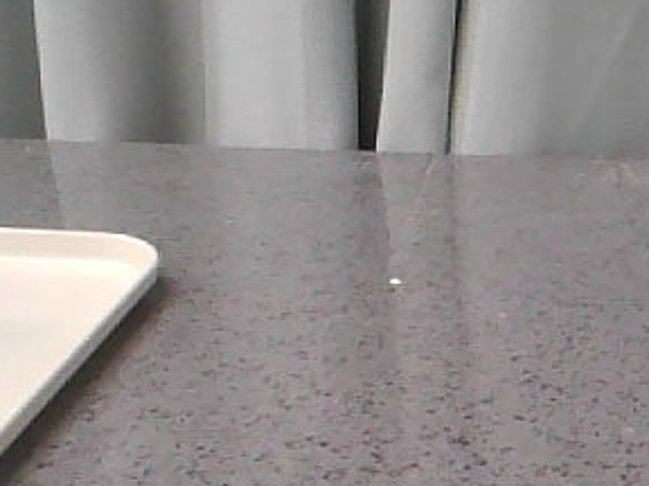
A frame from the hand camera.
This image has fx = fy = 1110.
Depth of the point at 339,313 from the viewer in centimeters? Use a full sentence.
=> The point at 339,313 lies at roughly 42.2 cm from the camera.
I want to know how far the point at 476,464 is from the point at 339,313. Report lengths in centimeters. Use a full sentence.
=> The vector from the point at 476,464 to the point at 339,313 has a length of 12.0 cm.
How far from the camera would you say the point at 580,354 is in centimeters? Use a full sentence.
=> The picture puts the point at 580,354 at a depth of 38.2 cm.
